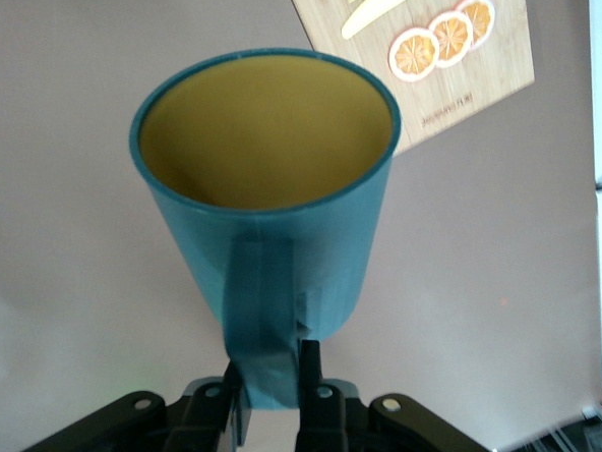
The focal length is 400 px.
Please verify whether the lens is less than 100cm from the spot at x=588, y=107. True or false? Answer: true
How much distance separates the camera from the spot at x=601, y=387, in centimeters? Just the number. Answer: 103.9
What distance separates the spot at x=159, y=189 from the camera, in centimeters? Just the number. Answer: 10.2
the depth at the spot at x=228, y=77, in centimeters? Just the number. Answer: 14.7
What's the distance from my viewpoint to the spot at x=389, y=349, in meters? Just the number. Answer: 0.770
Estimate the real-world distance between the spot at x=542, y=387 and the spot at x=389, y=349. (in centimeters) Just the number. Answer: 50.4
